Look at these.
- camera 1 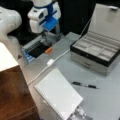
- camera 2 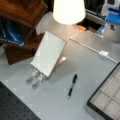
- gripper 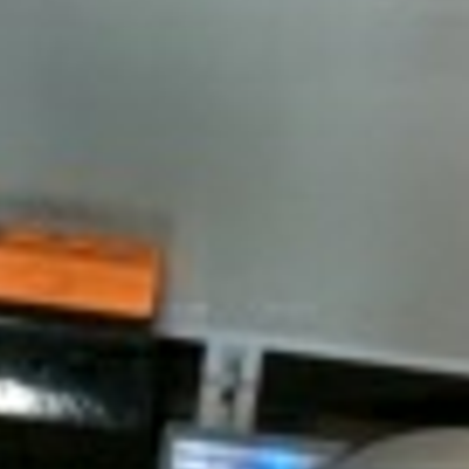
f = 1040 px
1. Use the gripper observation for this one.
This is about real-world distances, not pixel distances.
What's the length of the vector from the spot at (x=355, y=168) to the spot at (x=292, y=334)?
Roughly 53 mm.
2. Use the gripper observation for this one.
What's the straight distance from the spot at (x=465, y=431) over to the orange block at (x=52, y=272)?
Roughly 213 mm.
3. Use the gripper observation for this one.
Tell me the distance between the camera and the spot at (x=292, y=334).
Roughly 296 mm.
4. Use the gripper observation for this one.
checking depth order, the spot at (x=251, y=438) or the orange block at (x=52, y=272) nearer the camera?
The orange block at (x=52, y=272).
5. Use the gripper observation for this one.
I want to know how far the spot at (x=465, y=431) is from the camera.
Roughly 420 mm.
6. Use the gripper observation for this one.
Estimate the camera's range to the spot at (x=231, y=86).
Roughly 267 mm.
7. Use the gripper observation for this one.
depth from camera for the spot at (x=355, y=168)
Roughly 274 mm.
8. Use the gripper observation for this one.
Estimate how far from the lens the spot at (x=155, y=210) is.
Roughly 282 mm.
